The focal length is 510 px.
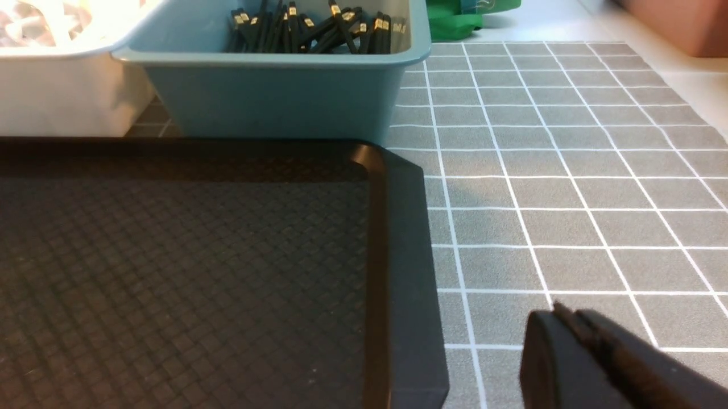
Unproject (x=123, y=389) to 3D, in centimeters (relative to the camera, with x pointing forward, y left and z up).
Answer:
(26.2, 12.7, -8.9)

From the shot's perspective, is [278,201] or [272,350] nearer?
[272,350]

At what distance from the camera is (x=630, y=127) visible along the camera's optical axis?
46.8cm

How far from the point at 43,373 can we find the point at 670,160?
1.520ft

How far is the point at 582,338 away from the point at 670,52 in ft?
2.013

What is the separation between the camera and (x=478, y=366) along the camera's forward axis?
11.09 inches

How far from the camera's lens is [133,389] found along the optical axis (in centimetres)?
26.1

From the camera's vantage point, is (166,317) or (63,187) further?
(63,187)

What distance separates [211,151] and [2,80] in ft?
0.534

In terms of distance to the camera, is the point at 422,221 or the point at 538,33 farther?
the point at 538,33

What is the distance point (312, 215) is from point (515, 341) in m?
0.161

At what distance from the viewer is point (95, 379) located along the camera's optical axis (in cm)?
26.6

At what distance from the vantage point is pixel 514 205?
38.6 cm

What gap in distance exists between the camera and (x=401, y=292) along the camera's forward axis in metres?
0.280

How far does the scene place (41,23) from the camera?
44.2cm

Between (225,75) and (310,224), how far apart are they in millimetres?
130

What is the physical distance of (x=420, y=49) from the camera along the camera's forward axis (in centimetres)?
36.2

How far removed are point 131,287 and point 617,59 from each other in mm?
540

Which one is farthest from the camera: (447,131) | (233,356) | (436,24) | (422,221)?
(436,24)

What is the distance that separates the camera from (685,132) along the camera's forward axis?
46.1 centimetres

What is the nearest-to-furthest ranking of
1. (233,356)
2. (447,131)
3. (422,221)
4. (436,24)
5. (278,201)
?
(233,356) < (422,221) < (278,201) < (447,131) < (436,24)

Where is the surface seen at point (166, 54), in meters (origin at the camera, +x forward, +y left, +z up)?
(0.375, 0.150, 0.115)

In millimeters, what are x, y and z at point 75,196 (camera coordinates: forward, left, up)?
(387, 223, 13)
